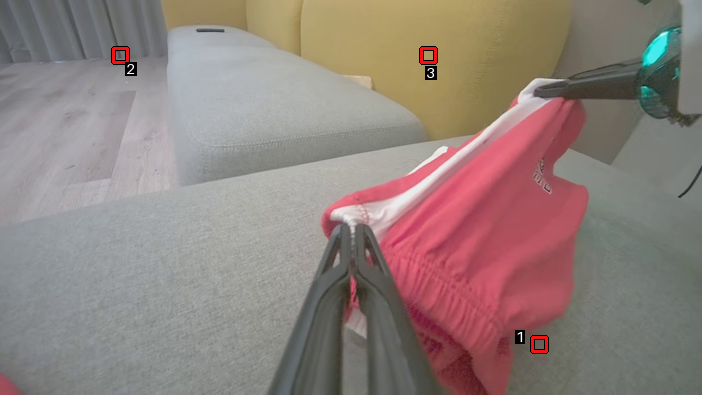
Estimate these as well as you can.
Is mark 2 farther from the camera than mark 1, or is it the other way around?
mark 2

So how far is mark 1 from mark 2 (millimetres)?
roughly 3747 mm

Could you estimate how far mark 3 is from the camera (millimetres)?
roughly 683 mm

